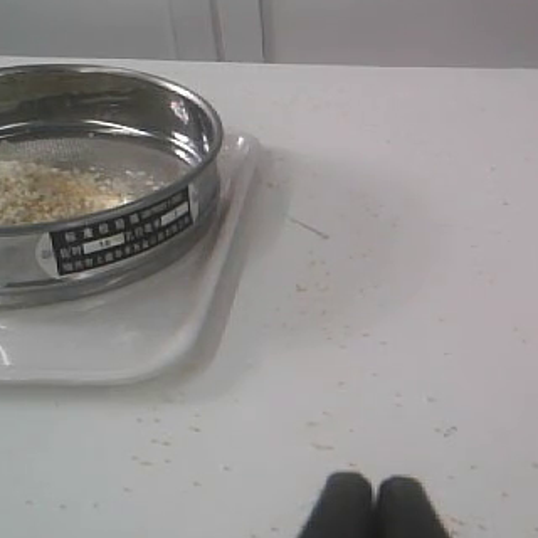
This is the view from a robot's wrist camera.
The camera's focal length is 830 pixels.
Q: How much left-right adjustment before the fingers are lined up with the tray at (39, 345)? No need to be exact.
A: left: 0.16 metres
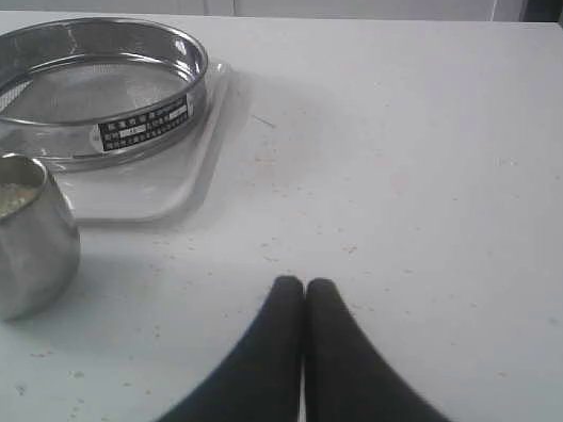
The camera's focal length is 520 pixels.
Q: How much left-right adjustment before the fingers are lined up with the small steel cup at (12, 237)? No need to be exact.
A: left: 0.15 metres
